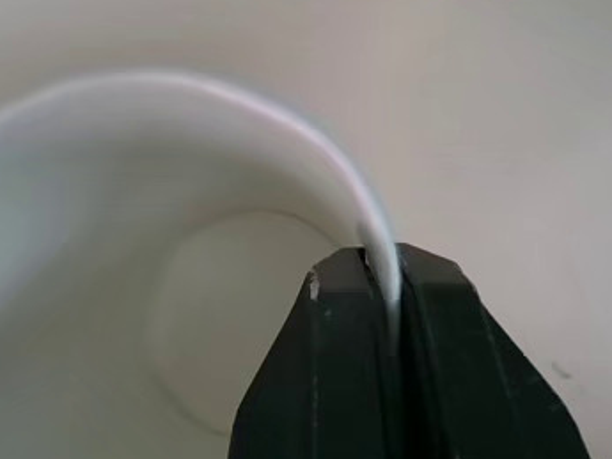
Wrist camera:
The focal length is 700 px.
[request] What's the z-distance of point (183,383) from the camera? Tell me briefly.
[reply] From the viewpoint of this photo, point (183,383) is 15.4 cm away.
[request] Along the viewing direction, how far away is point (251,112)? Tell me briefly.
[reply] The distance from the camera to point (251,112) is 8.1 cm.
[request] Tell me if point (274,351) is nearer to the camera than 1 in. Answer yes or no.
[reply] no
